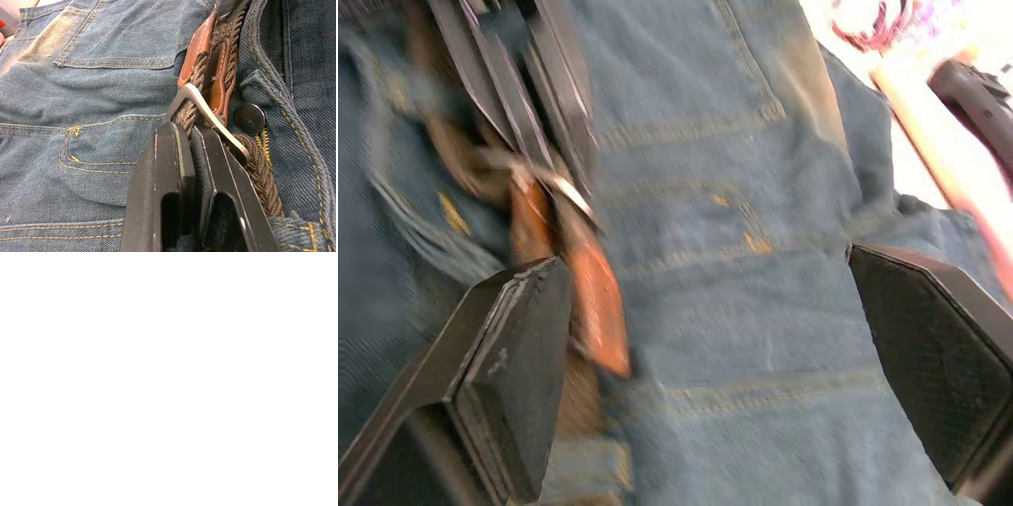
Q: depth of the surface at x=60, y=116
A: 20.5 centimeters.
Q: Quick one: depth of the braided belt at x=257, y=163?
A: 8.1 centimeters.
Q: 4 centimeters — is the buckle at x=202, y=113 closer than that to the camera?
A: No.
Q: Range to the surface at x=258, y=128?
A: 10.1 centimeters.
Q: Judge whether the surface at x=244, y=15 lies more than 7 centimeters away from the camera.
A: Yes.
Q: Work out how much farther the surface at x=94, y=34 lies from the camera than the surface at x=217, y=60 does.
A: 17.4 centimeters.
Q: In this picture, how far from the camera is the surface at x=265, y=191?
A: 7.5 centimeters.
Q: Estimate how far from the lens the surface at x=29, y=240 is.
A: 14.4 centimeters.
